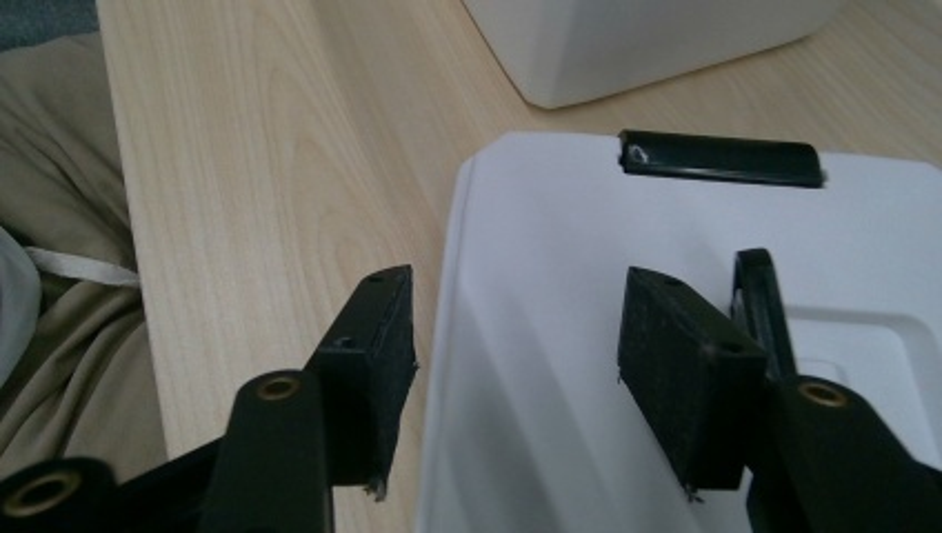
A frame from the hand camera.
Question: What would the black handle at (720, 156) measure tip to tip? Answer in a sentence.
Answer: From one end to the other, the black handle at (720, 156) is roughly 6.8 centimetres.

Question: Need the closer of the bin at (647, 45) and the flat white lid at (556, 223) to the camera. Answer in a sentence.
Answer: Comparing the bin at (647, 45) with the flat white lid at (556, 223), the nearer to the camera is the flat white lid.

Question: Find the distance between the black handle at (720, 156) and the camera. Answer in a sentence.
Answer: The z-distance from the camera to the black handle at (720, 156) is 16.3 centimetres.

